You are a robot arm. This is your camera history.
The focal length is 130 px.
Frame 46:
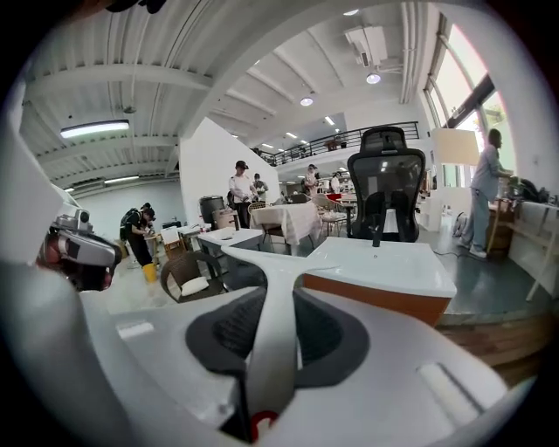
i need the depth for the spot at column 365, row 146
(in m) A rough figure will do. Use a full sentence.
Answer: From where the picture was taken, the spot at column 365, row 146 is about 0.7 meters away.
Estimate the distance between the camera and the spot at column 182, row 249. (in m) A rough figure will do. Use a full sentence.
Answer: Measured from the camera, the spot at column 182, row 249 is 1.9 meters away.
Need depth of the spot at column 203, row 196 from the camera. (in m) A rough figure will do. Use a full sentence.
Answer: The spot at column 203, row 196 appears at a camera distance of 2.9 meters.
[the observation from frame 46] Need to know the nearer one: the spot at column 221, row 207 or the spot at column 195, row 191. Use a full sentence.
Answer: For the spot at column 221, row 207 versus the spot at column 195, row 191, closer to the camera is the spot at column 195, row 191.
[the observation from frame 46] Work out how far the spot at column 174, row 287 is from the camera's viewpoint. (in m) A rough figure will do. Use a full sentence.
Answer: The spot at column 174, row 287 is at a depth of 1.7 meters.
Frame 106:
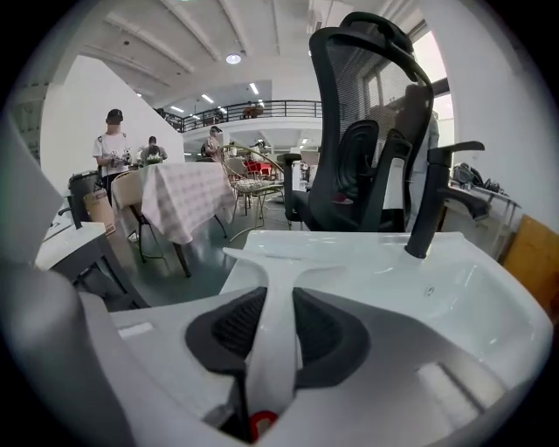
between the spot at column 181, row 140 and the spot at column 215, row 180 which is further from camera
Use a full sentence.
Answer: Of the spot at column 181, row 140 and the spot at column 215, row 180, the one sitting further away is the spot at column 181, row 140.
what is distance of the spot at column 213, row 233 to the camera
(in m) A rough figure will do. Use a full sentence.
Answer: The distance from the camera to the spot at column 213, row 233 is 1.3 meters.
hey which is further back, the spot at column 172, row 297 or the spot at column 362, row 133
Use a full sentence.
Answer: From the camera's viewpoint, the farther of the spot at column 172, row 297 and the spot at column 362, row 133 is the spot at column 172, row 297.
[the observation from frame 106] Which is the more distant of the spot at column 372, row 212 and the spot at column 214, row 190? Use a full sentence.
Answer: As for the spot at column 372, row 212 and the spot at column 214, row 190, the farther away is the spot at column 214, row 190.
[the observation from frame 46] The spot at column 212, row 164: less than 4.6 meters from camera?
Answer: yes
